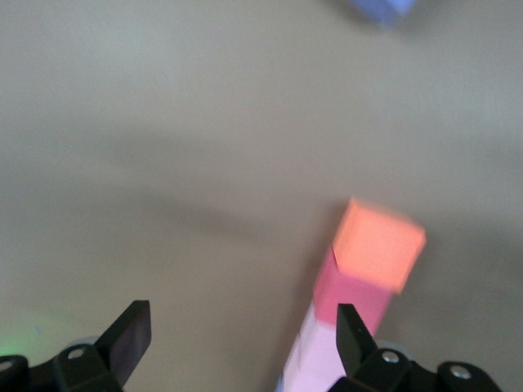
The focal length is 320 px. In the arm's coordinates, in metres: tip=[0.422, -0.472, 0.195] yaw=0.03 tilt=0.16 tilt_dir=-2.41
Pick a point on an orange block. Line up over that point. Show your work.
Orange block: pixel (378, 244)
Going straight down, the gripper lands at: (277, 219)
Gap right in the picture ≈ 0.101 m
Gap up in the picture ≈ -0.009 m
Picture right, in the arm's axes = (cos(yaw), sin(yaw)) = (cos(0.03), sin(0.03)) = (1.000, 0.030)
Picture up, in the arm's axes = (-sin(yaw), cos(yaw)) = (-0.030, 1.000)
Move = gap right · picture right + gap up · picture up = 0.101 · (1.000, 0.030) + (-0.009) · (-0.030, 1.000) = (0.101, -0.006) m
New position = tip + move = (0.422, -0.472) + (0.101, -0.006) = (0.523, -0.478) m
Distance to move = √(0.101² + (-0.006)²) = 0.101 m
Already lined up (within 0.02 m)? 0.101 ≥ 0.02, so no
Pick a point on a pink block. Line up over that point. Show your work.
Pink block: pixel (335, 287)
Going straight down, the gripper lands at: (277, 219)
Gap right in the picture ≈ 0.061 m
Gap up in the picture ≈ -0.053 m
Picture right, in the arm's axes = (cos(yaw), sin(yaw)) = (cos(0.03), sin(0.03)) = (1.000, 0.030)
Picture up, in the arm's axes = (-sin(yaw), cos(yaw)) = (-0.030, 1.000)
Move = gap right · picture right + gap up · picture up = 0.061 · (1.000, 0.030) + (-0.053) · (-0.030, 1.000) = (0.063, -0.051) m
New position = tip + move = (0.422, -0.472) + (0.063, -0.051) = (0.485, -0.523) m
Distance to move = √(0.063² + (-0.051)²) = 0.081 m
Already lined up (within 0.02 m)? 0.081 ≥ 0.02, so no
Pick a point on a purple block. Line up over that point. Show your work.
Purple block: pixel (386, 12)
Going straight down, the gripper lands at: (277, 219)
Gap right in the picture ≈ 0.108 m
Gap up in the picture ≈ 0.208 m
Picture right, in the arm's axes = (cos(yaw), sin(yaw)) = (cos(0.03), sin(0.03)) = (1.000, 0.030)
Picture up, in the arm's axes = (-sin(yaw), cos(yaw)) = (-0.030, 1.000)
Move = gap right · picture right + gap up · picture up = 0.108 · (1.000, 0.030) + 0.208 · (-0.030, 1.000) = (0.102, 0.211) m
New position = tip + move = (0.422, -0.472) + (0.102, 0.211) = (0.524, -0.261) m
Distance to move = √(0.102² + 0.211²) = 0.234 m
Already lined up (within 0.02 m)? 0.234 ≥ 0.02, so no
